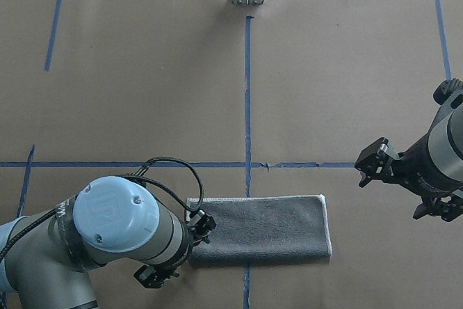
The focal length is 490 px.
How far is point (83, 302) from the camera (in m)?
0.525
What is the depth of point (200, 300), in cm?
81.0
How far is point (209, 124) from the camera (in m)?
0.930
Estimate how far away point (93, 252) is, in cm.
51.3
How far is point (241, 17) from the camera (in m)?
1.015
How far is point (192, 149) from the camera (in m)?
0.907
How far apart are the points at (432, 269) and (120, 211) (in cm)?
56.1
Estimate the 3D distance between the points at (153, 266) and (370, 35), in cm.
66.4
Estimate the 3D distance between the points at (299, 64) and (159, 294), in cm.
53.2
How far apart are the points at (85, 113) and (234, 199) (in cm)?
34.3
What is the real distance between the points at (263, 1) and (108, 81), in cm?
36.5
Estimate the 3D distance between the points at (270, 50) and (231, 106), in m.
0.154
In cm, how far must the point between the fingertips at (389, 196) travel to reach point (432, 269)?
19.8
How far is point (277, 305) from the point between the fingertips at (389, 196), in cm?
25.5
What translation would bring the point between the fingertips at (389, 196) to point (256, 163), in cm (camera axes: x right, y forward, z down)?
-19.5, 18.8, -7.1
